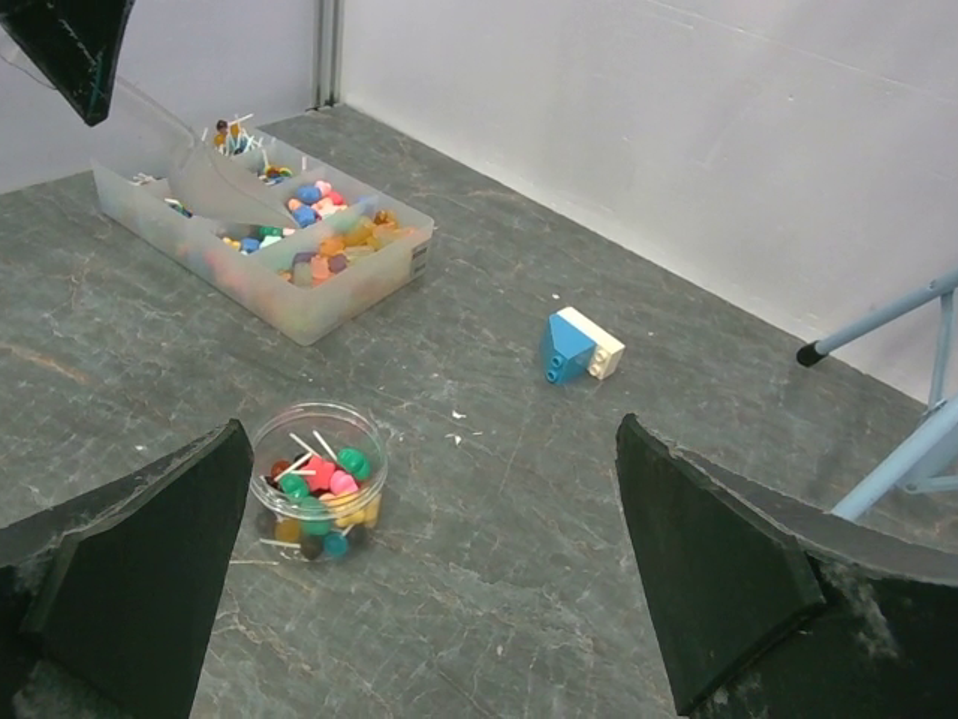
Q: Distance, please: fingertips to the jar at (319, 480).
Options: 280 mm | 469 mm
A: 280 mm
